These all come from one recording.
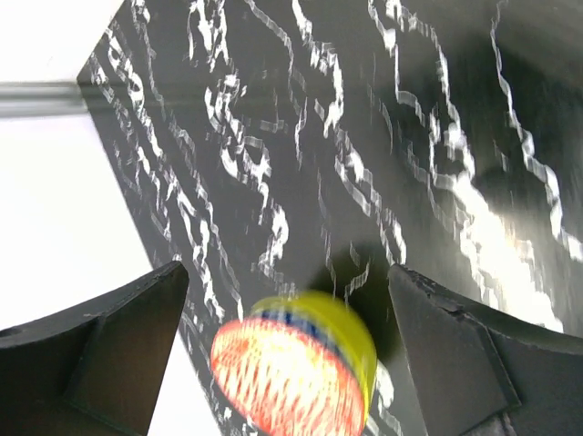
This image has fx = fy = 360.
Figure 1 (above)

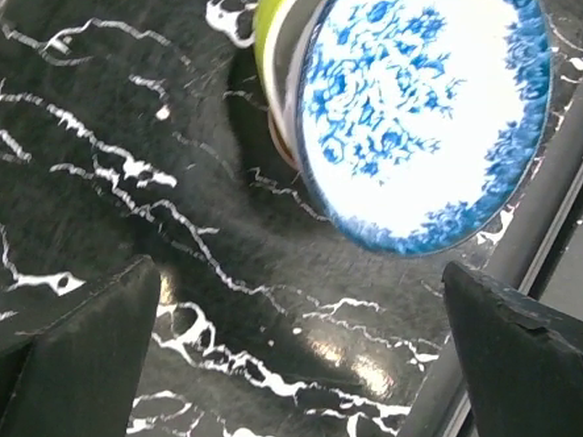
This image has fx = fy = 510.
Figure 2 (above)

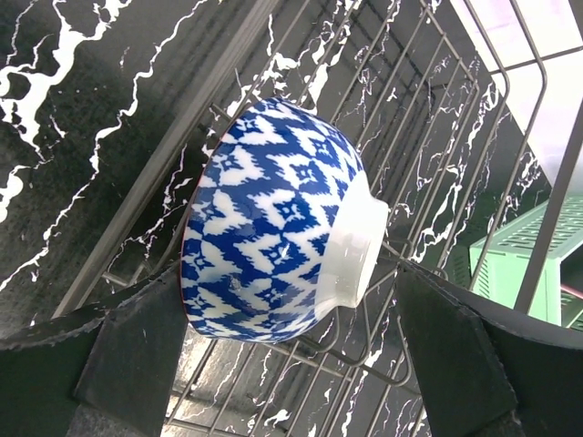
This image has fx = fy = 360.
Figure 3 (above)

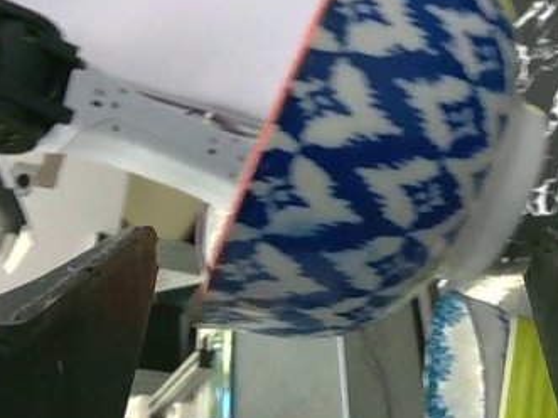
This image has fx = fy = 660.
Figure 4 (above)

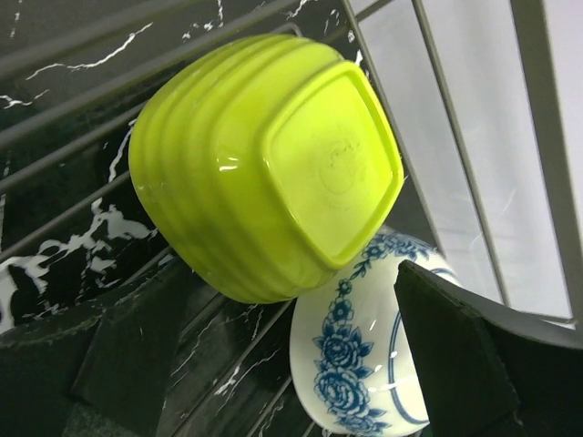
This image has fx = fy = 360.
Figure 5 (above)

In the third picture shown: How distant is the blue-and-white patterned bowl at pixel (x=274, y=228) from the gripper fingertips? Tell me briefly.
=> Roughly 41 millimetres.
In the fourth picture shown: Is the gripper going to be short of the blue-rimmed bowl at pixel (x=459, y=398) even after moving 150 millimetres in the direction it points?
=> No
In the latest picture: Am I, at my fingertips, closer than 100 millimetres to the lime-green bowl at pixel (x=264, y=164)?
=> Yes
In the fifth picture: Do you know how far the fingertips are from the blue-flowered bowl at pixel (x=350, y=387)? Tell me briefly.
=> Estimated at 59 millimetres.
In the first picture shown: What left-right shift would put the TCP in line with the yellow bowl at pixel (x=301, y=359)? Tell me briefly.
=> Something like 7 millimetres to the right.
